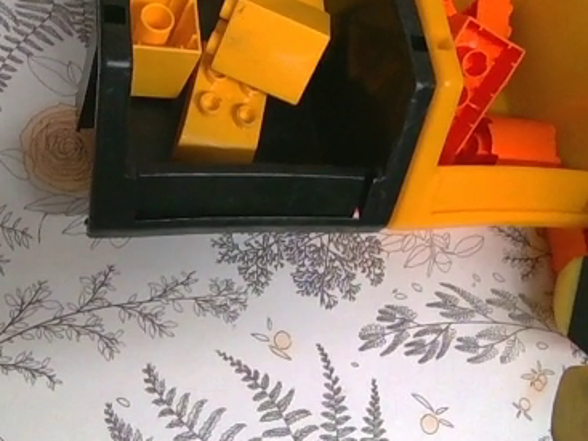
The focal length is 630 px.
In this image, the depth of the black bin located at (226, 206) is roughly 22.3 cm.
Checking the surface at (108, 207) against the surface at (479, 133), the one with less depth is the surface at (108, 207).
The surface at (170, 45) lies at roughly 24.3 cm from the camera.
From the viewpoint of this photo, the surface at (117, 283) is 23.9 cm away.
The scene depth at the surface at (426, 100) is 23.0 cm.
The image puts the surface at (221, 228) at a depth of 22.8 cm.
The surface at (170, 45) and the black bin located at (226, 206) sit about 7.2 cm from each other.
